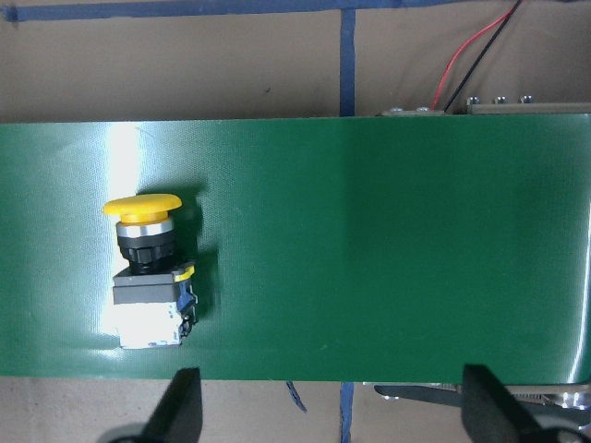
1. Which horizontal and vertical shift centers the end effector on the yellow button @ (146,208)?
Left by 3.5 inches, up by 2.3 inches.
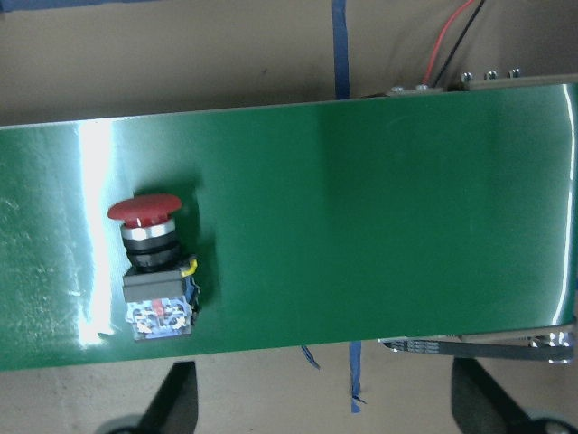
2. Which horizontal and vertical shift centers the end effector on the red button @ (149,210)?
Left by 3.5 inches, up by 2.1 inches.
